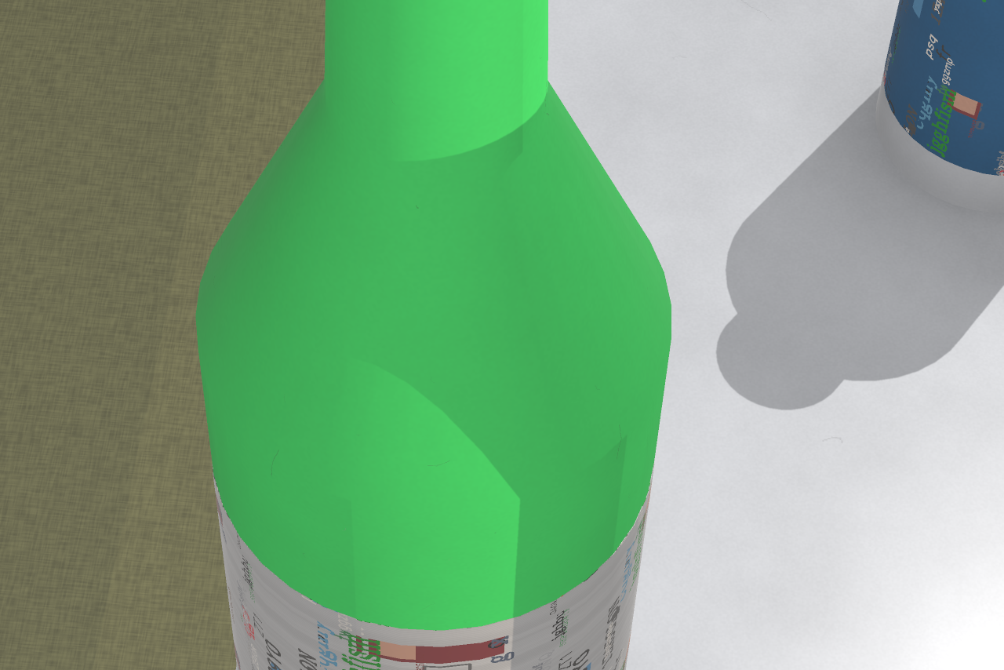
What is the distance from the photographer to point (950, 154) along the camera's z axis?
2.089ft

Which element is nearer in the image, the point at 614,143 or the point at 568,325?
the point at 568,325

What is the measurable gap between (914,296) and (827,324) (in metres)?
0.025

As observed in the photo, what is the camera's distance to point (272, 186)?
36.6 centimetres

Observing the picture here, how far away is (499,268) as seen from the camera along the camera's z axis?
1.154ft

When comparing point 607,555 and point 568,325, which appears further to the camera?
point 607,555

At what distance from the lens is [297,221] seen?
358 millimetres

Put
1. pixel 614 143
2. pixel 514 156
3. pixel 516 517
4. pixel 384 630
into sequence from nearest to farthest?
pixel 514 156, pixel 516 517, pixel 384 630, pixel 614 143

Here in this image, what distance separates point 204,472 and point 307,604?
1.266 meters

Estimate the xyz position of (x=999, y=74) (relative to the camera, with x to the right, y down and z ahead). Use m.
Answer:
(0.123, -0.064, 0.608)

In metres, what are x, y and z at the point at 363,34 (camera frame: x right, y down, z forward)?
(-0.018, -0.040, 0.325)

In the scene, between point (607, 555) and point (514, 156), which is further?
point (607, 555)

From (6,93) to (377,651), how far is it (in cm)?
150.7

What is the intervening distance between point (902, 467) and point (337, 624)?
0.233m

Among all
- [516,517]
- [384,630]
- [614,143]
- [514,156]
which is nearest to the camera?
[514,156]

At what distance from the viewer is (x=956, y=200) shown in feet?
2.127

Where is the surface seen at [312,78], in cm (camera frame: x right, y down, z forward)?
(-14.4, -19.5, 187.1)

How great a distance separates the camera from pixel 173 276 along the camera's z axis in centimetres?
175.6

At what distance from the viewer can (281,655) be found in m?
0.427

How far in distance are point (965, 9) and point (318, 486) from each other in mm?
285

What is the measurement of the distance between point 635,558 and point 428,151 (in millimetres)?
116

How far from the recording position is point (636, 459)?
0.393 metres

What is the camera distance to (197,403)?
5.549 feet
